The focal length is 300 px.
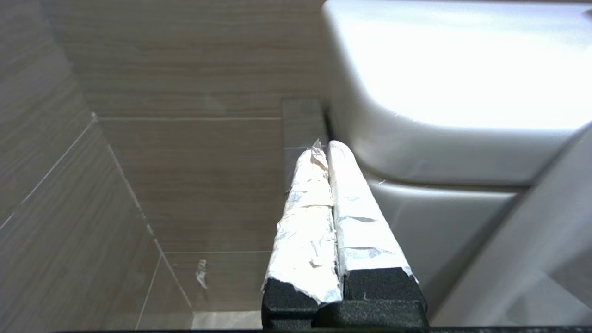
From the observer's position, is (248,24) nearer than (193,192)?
Yes

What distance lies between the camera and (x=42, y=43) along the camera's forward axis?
334 mm

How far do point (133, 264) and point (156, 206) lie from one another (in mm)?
108

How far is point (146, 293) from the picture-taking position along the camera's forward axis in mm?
578

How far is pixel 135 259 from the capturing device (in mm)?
537

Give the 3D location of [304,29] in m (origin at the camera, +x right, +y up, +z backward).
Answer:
(0.011, 0.179, -0.379)

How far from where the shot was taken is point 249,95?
1.419 feet

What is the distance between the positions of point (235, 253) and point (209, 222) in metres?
0.11

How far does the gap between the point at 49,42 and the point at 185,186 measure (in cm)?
26.8

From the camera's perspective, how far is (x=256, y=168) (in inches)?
20.01

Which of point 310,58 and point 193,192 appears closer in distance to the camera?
point 310,58

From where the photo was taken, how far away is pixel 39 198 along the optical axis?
0.32 meters

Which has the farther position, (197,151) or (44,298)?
(197,151)

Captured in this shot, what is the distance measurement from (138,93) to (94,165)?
0.12 metres

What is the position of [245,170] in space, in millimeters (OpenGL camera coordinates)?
(-84, 0, -509)

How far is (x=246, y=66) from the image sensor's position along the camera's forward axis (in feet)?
1.33

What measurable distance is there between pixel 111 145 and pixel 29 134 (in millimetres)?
151

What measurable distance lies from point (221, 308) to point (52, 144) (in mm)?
608

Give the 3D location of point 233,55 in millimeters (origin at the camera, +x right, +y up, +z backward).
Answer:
(-81, 151, -393)

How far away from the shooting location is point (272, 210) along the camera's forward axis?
576mm

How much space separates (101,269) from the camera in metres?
0.43
